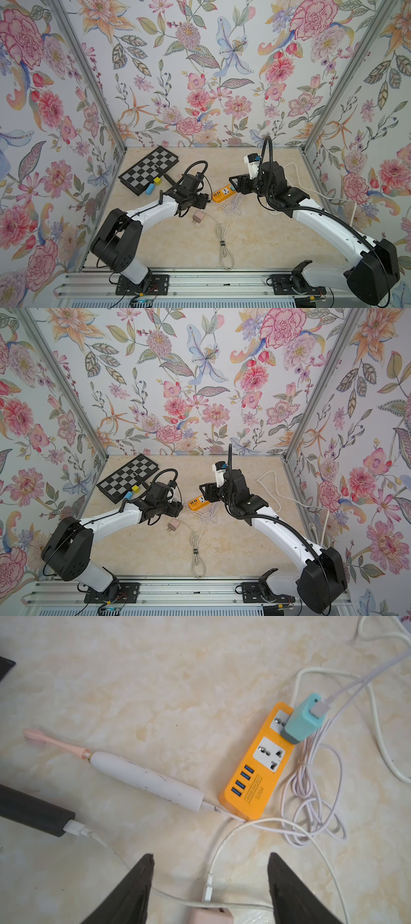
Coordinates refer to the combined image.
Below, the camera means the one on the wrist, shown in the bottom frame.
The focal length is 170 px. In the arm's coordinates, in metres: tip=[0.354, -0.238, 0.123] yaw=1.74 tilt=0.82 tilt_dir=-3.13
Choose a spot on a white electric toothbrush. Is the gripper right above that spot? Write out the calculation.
White electric toothbrush: pixel (146, 781)
Going straight down, the gripper lands at: (196, 846)
Error right in the image ≈ -0.058 m
Error up in the image ≈ 0.065 m
Image right, in the arm's axes = (cos(yaw), sin(yaw)) = (cos(1.74), sin(1.74)) = (-0.168, 0.986)
Image up, in the arm's axes = (-sin(yaw), cos(yaw)) = (-0.986, -0.168)
Move = error right · image right + error up · image up = -0.058 · (-0.168, 0.986) + 0.065 · (-0.986, -0.168) = (-0.054, -0.068) m
New position = tip + move = (0.354, -0.238) + (-0.054, -0.068) = (0.300, -0.306) m
Length of the move = √((-0.054)² + (-0.068)²) = 0.087 m
Lined up (within 0.02 m)? 0.087 ≥ 0.02, so no
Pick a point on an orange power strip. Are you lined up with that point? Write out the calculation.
Orange power strip: pixel (258, 764)
Going straight down, the gripper lands at: (196, 846)
Error right in the image ≈ 0.072 m
Error up in the image ≈ 0.086 m
Image right, in the arm's axes = (cos(yaw), sin(yaw)) = (cos(1.74), sin(1.74)) = (-0.168, 0.986)
Image up, in the arm's axes = (-sin(yaw), cos(yaw)) = (-0.986, -0.168)
Move = error right · image right + error up · image up = 0.072 · (-0.168, 0.986) + 0.086 · (-0.986, -0.168) = (-0.097, 0.057) m
New position = tip + move = (0.354, -0.238) + (-0.097, 0.057) = (0.257, -0.181) m
Length of the move = √((-0.097)² + 0.057²) = 0.113 m
Lined up (within 0.02 m)? 0.113 ≥ 0.02, so no
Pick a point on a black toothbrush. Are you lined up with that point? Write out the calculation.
Black toothbrush: pixel (17, 806)
Going straight down, the gripper lands at: (196, 846)
Error right in the image ≈ -0.172 m
Error up in the image ≈ 0.037 m
Image right, in the arm's axes = (cos(yaw), sin(yaw)) = (cos(1.74), sin(1.74)) = (-0.168, 0.986)
Image up, in the arm's axes = (-sin(yaw), cos(yaw)) = (-0.986, -0.168)
Move = error right · image right + error up · image up = -0.172 · (-0.168, 0.986) + 0.037 · (-0.986, -0.168) = (-0.008, -0.176) m
New position = tip + move = (0.354, -0.238) + (-0.008, -0.176) = (0.346, -0.414) m
Length of the move = √((-0.008)² + (-0.176)²) = 0.176 m
Lined up (within 0.02 m)? 0.176 ≥ 0.02, so no
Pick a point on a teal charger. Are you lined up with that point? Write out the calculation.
Teal charger: pixel (303, 719)
Going straight down, the gripper lands at: (196, 846)
Error right in the image ≈ 0.109 m
Error up in the image ≈ 0.122 m
Image right, in the arm's axes = (cos(yaw), sin(yaw)) = (cos(1.74), sin(1.74)) = (-0.168, 0.986)
Image up, in the arm's axes = (-sin(yaw), cos(yaw)) = (-0.986, -0.168)
Move = error right · image right + error up · image up = 0.109 · (-0.168, 0.986) + 0.122 · (-0.986, -0.168) = (-0.139, 0.087) m
New position = tip + move = (0.354, -0.238) + (-0.139, 0.087) = (0.215, -0.151) m
Length of the move = √((-0.139)² + 0.087²) = 0.164 m
Lined up (within 0.02 m)? 0.164 ≥ 0.02, so no
